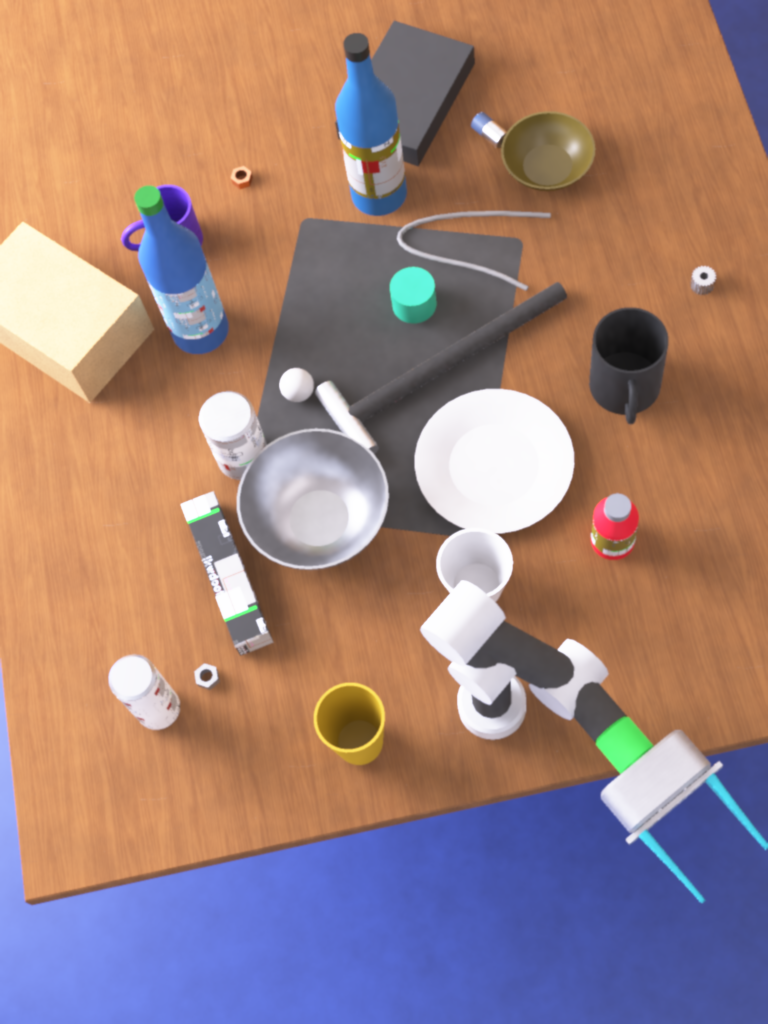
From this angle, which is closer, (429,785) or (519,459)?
(429,785)

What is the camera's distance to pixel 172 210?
6.619ft

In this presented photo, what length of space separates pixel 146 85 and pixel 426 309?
0.569m

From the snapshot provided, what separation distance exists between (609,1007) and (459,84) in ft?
4.400

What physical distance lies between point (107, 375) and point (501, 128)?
62.8 cm

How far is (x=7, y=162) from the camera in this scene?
6.910 ft

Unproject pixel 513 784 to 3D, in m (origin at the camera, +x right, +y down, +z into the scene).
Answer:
(0.148, 0.311, 1.701)

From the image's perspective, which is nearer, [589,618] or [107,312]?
[589,618]

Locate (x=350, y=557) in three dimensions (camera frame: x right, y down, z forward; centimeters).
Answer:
(-3.9, 5.3, 175.4)

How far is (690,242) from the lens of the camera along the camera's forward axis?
77.06 inches

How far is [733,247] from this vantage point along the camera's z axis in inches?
76.72

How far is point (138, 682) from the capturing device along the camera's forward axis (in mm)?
1647

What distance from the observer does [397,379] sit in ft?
6.200

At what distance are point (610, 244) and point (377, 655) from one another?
2.087ft

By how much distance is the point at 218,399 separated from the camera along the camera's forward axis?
1.789m

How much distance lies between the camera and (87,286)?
1.909 m
